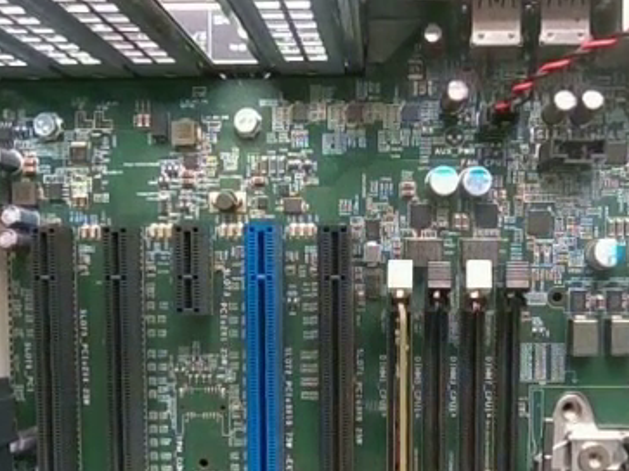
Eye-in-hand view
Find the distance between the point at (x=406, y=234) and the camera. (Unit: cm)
19.4 centimeters
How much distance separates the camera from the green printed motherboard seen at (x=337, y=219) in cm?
19.7 centimeters
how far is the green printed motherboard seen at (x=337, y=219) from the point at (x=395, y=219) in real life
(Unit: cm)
1.7 centimeters
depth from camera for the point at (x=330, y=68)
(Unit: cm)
19.4 centimeters
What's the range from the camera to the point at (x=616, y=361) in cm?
18.6 centimeters
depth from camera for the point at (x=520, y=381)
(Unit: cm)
18.9 centimeters
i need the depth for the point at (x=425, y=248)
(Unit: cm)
18.9 centimeters
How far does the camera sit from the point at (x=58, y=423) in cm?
19.9 centimeters
